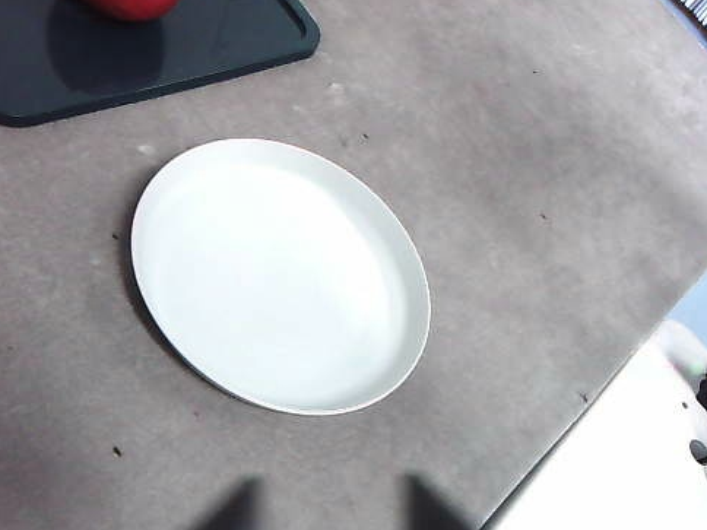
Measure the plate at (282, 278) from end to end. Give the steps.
True size ≈ 18.7 cm
Opposite edges: (167, 163), (392, 388)
Size in pixels = √((392 - 167)² + (388 - 163)²) = 318 px
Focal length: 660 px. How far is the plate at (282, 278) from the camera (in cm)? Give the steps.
Depth = focal length × true size / size in pixels = 660 × 18.7 / 318 = 38.8 cm
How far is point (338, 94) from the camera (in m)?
0.510
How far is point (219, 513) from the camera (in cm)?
32.7
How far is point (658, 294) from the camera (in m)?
0.573
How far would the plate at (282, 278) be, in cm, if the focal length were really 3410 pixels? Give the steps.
Depth = focal length × true size / size in pixels = 3410 × 18.7 / 318 = 200.5 cm
